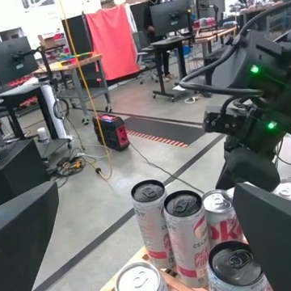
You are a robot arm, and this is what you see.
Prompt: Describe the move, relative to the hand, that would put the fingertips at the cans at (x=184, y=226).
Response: 72 millimetres to the right, 164 millimetres down, 197 millimetres forward.

